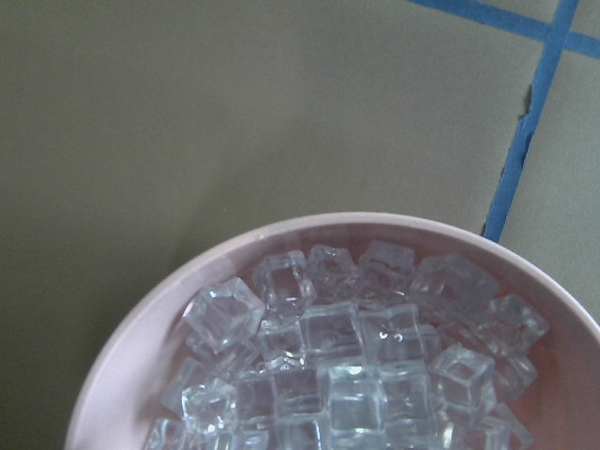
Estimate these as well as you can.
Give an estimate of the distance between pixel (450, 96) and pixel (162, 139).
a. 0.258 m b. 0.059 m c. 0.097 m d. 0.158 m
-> d
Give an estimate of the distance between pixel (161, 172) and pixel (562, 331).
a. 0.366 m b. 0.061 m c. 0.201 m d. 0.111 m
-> c
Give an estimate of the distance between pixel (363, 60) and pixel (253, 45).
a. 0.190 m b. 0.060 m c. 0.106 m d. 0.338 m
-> b
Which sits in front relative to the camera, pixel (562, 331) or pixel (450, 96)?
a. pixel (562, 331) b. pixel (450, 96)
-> a
